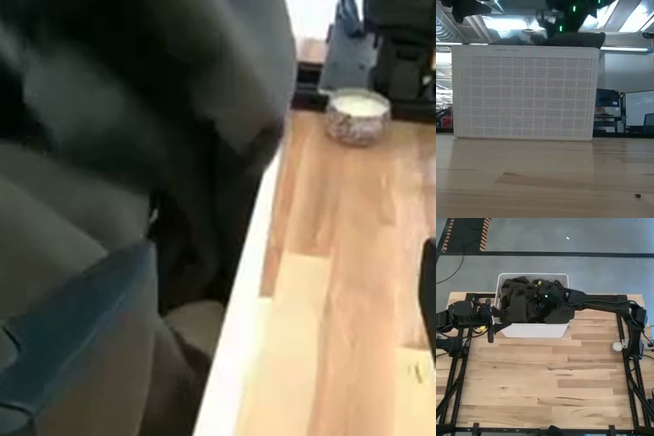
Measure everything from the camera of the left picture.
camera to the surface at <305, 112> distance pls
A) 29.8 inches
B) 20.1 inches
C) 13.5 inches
A) 29.8 inches
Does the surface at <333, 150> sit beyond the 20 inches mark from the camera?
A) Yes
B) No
A) Yes
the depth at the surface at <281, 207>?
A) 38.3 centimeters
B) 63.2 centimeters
B) 63.2 centimeters
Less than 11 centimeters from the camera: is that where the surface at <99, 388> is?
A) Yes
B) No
A) Yes
